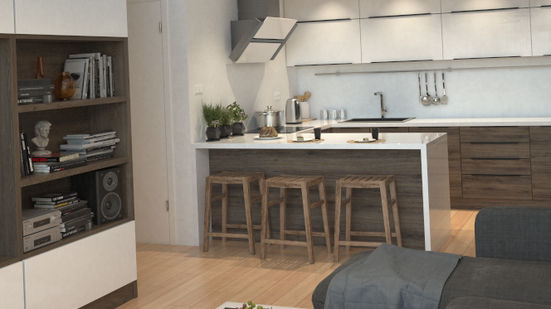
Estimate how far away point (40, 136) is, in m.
4.295
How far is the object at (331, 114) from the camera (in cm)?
812.8
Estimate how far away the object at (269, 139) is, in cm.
626.8
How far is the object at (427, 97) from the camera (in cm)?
775.1
